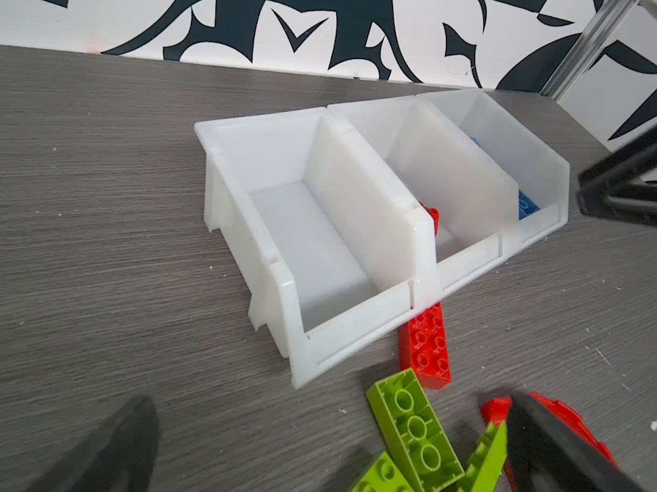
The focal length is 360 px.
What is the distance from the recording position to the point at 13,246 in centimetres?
25.6

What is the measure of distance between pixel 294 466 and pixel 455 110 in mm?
405

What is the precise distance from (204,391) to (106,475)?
0.16 meters

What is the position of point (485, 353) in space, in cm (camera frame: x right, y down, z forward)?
(13.4, 8.4, 31.8)

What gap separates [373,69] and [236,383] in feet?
1.71

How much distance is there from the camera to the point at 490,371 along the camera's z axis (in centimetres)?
30.9

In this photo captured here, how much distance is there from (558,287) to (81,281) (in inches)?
17.46

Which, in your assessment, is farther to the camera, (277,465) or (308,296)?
(308,296)

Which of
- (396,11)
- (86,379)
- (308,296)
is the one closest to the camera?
(86,379)

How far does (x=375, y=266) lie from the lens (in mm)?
311

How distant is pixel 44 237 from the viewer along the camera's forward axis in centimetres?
26.6

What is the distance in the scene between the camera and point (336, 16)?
505 millimetres

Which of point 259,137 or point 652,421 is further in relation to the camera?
point 652,421

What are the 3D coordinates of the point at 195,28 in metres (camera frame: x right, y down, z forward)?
(-0.176, -0.271, 0.455)

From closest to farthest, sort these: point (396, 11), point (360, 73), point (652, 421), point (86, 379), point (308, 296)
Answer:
point (86, 379)
point (308, 296)
point (652, 421)
point (396, 11)
point (360, 73)

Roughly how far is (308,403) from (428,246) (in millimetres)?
134

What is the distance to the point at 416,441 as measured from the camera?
0.779 feet

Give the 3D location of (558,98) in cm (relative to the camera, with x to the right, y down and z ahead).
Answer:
(49.2, -29.7, 75.3)

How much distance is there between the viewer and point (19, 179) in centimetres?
28.7

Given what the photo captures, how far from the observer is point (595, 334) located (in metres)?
0.37

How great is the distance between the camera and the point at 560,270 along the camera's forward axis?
0.41 m

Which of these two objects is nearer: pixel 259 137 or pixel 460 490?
pixel 460 490

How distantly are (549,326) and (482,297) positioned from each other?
69mm
